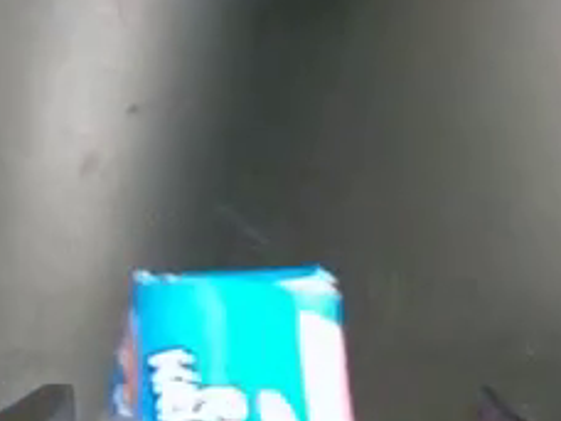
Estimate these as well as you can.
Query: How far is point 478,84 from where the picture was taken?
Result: About 365 mm.
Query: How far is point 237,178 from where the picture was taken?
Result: About 311 mm.
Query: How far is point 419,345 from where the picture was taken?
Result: About 288 mm.
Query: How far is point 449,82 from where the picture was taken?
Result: About 362 mm.
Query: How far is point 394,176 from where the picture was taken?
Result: About 328 mm.
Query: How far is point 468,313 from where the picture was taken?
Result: About 300 mm.
